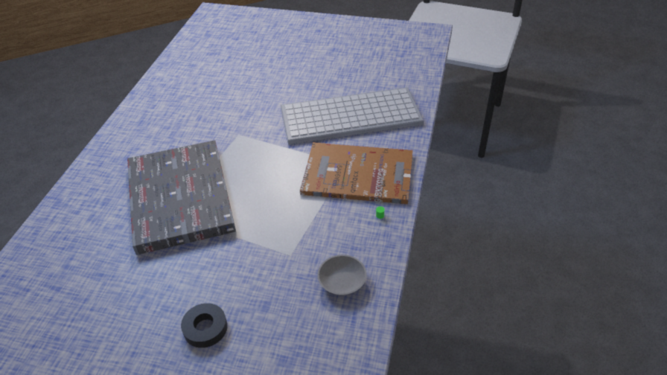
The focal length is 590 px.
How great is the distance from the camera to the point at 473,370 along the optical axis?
5.961ft

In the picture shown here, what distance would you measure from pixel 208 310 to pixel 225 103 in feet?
1.919

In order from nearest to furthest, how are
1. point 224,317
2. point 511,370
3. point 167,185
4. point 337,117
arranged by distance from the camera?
point 224,317 < point 167,185 < point 337,117 < point 511,370

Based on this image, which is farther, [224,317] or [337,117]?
[337,117]

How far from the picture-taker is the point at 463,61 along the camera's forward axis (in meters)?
2.215

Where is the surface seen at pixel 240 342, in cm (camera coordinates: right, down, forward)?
(-14.6, 24.5, 92.4)

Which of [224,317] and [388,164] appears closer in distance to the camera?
[224,317]

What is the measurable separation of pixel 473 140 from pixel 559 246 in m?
0.640

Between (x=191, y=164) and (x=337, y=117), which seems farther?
(x=337, y=117)

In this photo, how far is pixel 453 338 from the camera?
1896 mm

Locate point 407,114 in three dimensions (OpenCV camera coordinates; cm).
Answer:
(16.3, -16.0, 129.1)

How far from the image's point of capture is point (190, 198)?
1.119m

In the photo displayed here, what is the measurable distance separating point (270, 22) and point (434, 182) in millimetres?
1068

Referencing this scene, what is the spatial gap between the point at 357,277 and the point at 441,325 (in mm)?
1031

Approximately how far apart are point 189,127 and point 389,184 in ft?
1.576

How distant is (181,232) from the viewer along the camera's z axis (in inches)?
41.65

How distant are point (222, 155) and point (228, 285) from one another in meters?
0.338

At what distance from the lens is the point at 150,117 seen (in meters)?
1.344

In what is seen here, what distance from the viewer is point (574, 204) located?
2.295 metres

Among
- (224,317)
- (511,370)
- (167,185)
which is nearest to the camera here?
(224,317)

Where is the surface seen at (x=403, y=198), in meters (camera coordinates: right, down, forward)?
(0.133, 0.021, 1.118)

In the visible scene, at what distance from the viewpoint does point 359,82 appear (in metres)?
1.414

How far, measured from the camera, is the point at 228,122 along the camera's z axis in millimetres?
1321
